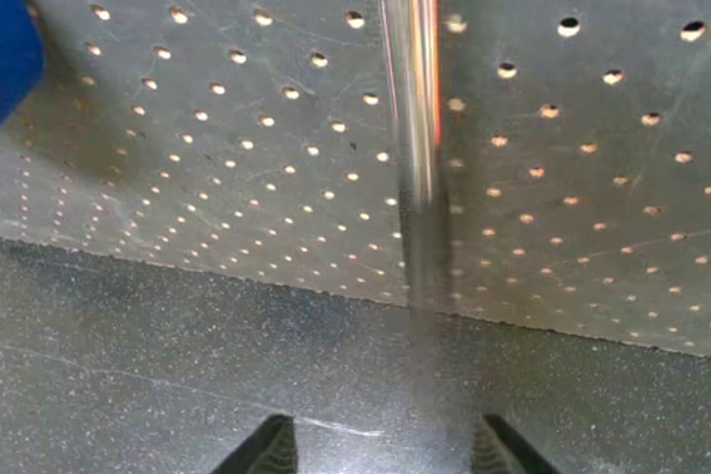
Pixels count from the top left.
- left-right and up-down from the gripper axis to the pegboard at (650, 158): 7.5 centimetres to the right, 3.7 centimetres up
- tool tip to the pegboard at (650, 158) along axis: 6.6 centimetres
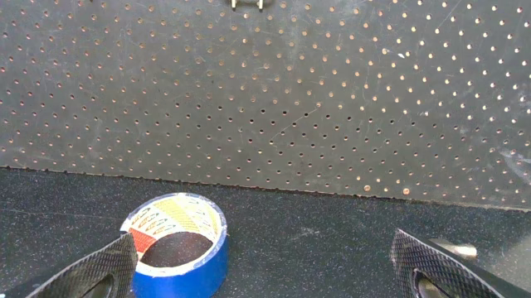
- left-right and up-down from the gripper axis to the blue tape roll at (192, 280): 5.5 centimetres to the left, 11.0 centimetres down
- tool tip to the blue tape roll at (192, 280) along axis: 6.1 centimetres
